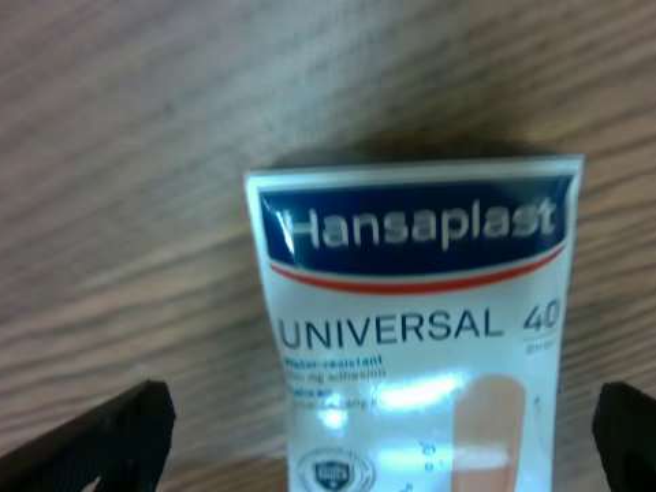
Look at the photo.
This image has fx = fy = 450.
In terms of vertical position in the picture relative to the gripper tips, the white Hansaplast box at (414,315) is further up.
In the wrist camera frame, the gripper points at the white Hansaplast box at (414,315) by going up.
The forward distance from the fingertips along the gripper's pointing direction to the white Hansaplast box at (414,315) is 19mm.
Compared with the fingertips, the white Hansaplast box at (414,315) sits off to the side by 9mm to the right.
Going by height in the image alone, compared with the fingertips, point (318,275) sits higher.
